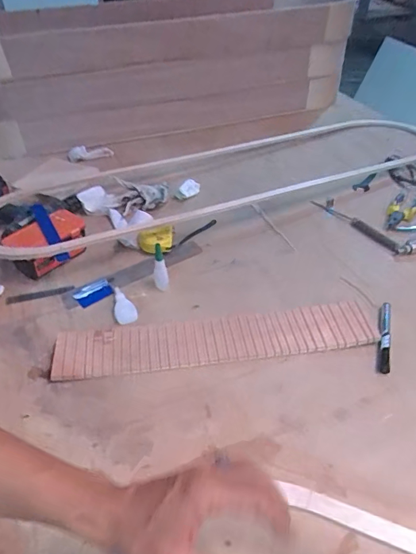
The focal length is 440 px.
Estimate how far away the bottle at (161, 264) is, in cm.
78.9
